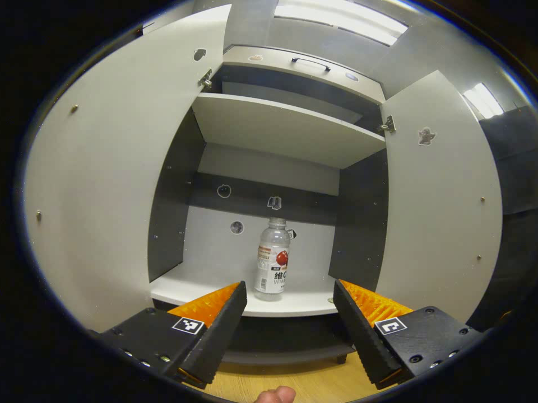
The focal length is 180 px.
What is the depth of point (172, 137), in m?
0.240
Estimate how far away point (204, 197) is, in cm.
50.1
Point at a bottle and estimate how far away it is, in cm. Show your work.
Pixel: (273, 258)
Opposite edges: (257, 256), (288, 260)
Size in the image = √((288 - 257)² + (260 - 256)²) = 31 px
Physical size ≈ 6.1 cm
Distance from the camera = focal length · physical size / size in the image = 180 · 6.1 / 31 = 35.4 cm
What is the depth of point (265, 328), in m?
0.436
